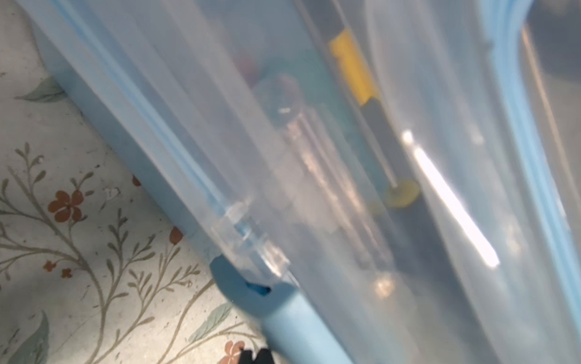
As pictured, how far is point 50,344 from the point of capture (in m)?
0.112

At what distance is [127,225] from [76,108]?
51 millimetres

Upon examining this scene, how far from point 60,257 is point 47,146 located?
4.2cm

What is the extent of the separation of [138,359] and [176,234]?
53 mm

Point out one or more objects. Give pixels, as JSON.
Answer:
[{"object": "blue latch", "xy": [310, 358]}]

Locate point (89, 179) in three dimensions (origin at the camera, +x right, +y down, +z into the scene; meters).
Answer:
(-0.085, -0.001, 0.123)

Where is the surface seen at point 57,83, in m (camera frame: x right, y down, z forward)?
(-0.095, -0.037, 0.118)

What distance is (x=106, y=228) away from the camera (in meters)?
0.126

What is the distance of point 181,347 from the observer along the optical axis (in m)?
0.143

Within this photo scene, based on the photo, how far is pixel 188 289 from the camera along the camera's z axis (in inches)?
5.74

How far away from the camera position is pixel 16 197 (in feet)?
0.354

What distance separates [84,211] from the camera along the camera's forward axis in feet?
0.398

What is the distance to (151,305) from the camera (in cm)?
13.5

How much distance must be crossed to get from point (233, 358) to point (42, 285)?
0.094 meters

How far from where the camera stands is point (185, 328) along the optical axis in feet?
0.473
